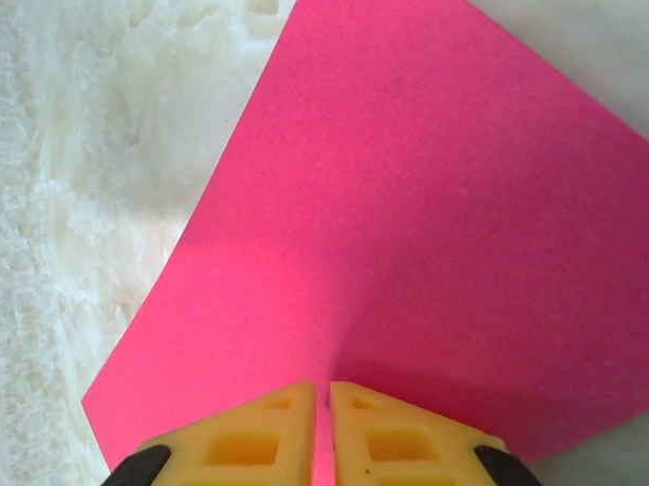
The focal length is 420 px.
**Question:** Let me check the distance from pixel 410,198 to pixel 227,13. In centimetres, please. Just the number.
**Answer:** 8.2

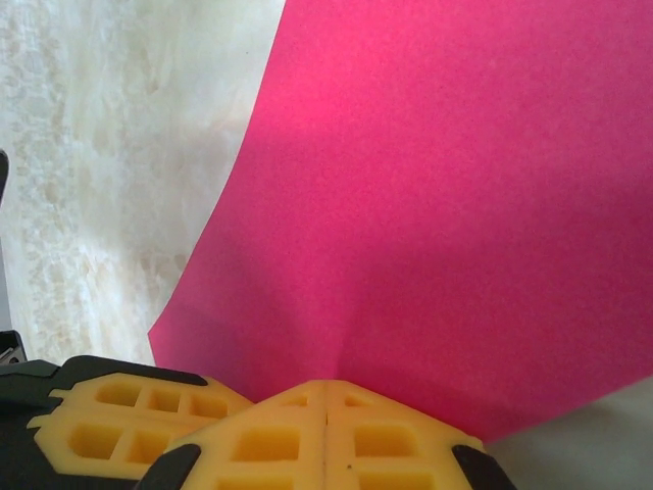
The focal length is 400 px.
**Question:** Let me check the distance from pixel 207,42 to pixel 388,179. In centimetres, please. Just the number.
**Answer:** 8.3

